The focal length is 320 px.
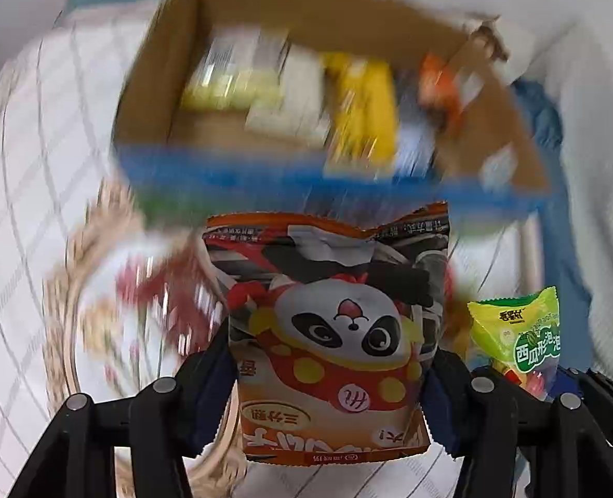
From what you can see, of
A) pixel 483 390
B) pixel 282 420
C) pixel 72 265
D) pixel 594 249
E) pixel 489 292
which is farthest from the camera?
pixel 594 249

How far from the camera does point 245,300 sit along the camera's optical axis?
0.09 metres

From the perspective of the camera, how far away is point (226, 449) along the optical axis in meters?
0.26

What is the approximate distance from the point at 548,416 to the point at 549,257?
1004 mm

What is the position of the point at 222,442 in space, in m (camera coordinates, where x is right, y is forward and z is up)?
(-0.081, 0.256, -0.184)

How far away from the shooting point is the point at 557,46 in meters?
0.78

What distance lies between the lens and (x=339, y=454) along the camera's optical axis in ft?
0.31

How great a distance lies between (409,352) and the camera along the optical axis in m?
0.09

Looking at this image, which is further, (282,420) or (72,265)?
(72,265)

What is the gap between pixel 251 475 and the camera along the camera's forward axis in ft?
0.84

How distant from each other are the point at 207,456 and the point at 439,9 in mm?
1346

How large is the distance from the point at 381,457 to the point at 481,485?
6.1cm

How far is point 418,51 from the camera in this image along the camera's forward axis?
0.32 meters

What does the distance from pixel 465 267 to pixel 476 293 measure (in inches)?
1.30

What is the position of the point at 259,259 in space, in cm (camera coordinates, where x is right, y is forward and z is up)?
(-1.4, 9.2, -0.3)

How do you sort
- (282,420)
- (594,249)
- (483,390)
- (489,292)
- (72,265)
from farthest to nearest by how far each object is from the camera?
1. (594,249)
2. (489,292)
3. (72,265)
4. (282,420)
5. (483,390)

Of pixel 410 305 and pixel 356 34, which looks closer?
pixel 410 305

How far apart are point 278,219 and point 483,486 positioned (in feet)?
0.28

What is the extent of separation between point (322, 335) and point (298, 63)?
0.32 metres

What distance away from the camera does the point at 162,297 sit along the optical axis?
265mm

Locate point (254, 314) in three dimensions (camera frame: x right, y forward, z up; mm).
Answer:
(-16, 93, -19)

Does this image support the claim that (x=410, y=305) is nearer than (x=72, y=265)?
Yes

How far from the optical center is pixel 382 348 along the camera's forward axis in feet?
0.30
